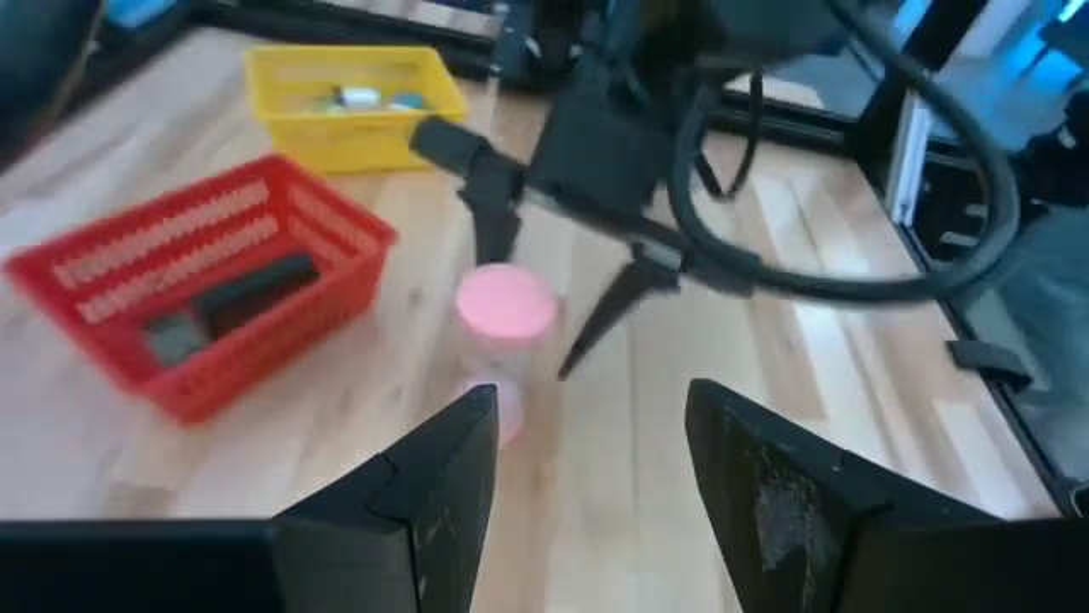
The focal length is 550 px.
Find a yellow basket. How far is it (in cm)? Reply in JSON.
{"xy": [346, 142], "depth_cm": 41.3}
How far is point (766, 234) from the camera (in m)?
0.486
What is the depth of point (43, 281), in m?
0.268
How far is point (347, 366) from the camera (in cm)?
32.0
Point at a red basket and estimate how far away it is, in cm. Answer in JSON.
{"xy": [114, 273], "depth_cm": 29.6}
